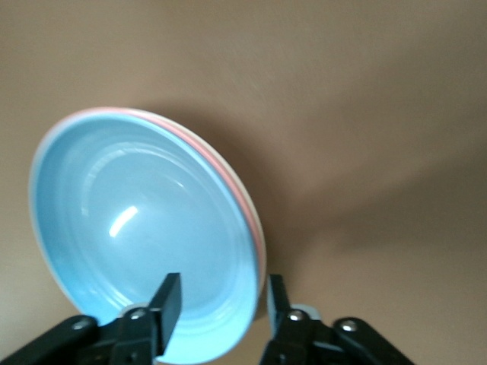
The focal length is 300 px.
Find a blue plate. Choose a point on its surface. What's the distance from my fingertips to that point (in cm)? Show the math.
Where the fingertips would meet: pixel (226, 290), depth ≈ 16.4 cm
Blue plate: pixel (131, 208), depth ≈ 23.2 cm
Forward = object depth - fingertip depth = 23.2 - 16.4 = 6.8 cm
Right of the fingertips ≈ -7.9 cm
Down from the fingertips ≈ -4.0 cm
Distance = √(forward² + right² + down²) = √(6.8² + (-7.9)² + (-4.0)²) = 11.2 cm
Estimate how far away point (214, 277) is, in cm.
22.3
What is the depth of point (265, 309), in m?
0.239
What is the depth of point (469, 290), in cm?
18.6
